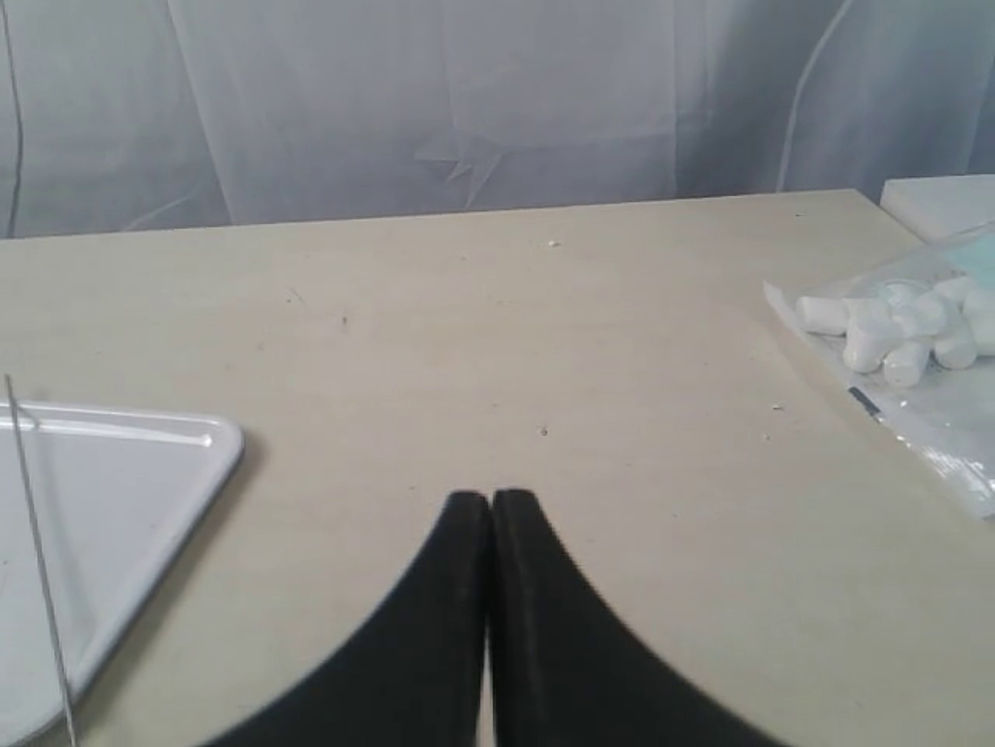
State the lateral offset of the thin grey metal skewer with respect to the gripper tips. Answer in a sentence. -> The left/right gap between the gripper fingers and the thin grey metal skewer measures 6.1 inches to the left.
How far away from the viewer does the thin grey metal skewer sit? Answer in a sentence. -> Measured from the camera, the thin grey metal skewer is 11.2 inches away.
